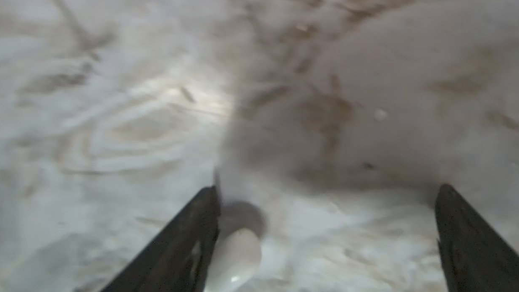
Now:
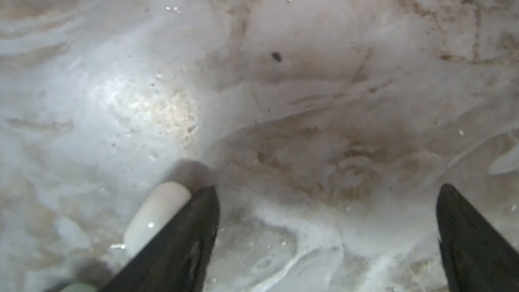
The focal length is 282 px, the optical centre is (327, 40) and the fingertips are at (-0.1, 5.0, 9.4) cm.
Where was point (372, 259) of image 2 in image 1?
out of view
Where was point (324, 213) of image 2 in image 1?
out of view
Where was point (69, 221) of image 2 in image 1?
out of view
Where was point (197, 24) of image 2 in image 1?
[290, 142]
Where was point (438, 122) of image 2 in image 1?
out of view
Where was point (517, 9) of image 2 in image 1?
out of view
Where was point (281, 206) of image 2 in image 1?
out of view
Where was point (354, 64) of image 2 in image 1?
[439, 174]
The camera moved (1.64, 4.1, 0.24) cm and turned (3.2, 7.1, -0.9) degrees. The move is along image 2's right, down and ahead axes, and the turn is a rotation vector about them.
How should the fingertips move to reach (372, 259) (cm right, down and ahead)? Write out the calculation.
Match in image 1: out of view, so can't triangulate
Estimated depth ≈ 10.8 cm
Right of the camera ≈ 1.7 cm
Down from the camera ≈ 7.8 cm
From the fingertips = (right, down, depth) − fingertips = (1.7, 7.8, 10.8) − (-0.1, 5.0, 9.4) = (1.8, 2.8, 1.4) cm
Would the fingertips close on that exact spot? no
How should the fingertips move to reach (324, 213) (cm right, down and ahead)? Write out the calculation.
Match in image 1: out of view, so can't triangulate
Estimated depth ≈ 10.3 cm
Right of the camera ≈ -0.1 cm
Down from the camera ≈ 5.9 cm
From the fingertips = (right, down, depth) − fingertips = (-0.1, 5.9, 10.3) − (-0.1, 5.0, 9.4) = (0.0, 0.9, 0.9) cm
Would the fingertips close on that exact spot? maybe
